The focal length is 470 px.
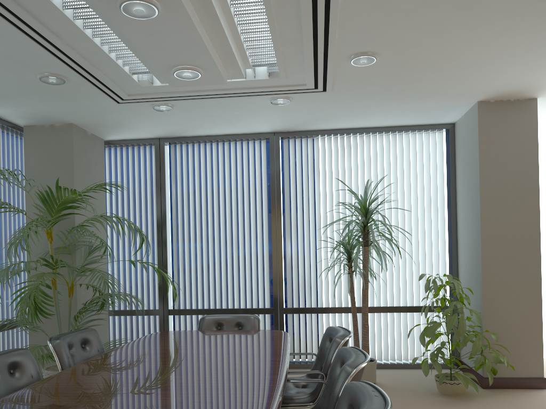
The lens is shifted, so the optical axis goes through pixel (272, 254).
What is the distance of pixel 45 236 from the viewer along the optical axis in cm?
545

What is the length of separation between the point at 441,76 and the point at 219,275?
3.51 meters

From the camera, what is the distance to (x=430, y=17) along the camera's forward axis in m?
3.16

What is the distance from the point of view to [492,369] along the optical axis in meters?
4.93

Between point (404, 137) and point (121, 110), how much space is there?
11.3 feet

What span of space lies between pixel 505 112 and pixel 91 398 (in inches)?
188

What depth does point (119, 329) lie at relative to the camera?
640 centimetres

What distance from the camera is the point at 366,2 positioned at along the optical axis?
9.68ft

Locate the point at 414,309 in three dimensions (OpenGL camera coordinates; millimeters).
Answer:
(1767, -693, -5890)

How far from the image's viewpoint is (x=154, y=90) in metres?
4.41

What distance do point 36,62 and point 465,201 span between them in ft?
14.9

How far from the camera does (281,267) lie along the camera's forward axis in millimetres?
6024

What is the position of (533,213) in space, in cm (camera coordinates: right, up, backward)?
(272, 43, -492)

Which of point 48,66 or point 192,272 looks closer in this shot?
point 48,66

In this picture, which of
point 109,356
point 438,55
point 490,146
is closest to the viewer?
point 109,356

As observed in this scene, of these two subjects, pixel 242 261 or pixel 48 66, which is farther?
pixel 242 261

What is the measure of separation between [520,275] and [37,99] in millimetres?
5203

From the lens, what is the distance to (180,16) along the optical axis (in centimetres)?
270

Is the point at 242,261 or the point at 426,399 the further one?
the point at 242,261

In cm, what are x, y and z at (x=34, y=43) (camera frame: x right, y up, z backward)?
(-171, 151, -337)

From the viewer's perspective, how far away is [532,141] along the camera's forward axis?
193 inches

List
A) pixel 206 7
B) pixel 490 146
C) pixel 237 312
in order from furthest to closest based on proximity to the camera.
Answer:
1. pixel 237 312
2. pixel 490 146
3. pixel 206 7

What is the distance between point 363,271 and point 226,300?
1.97 meters
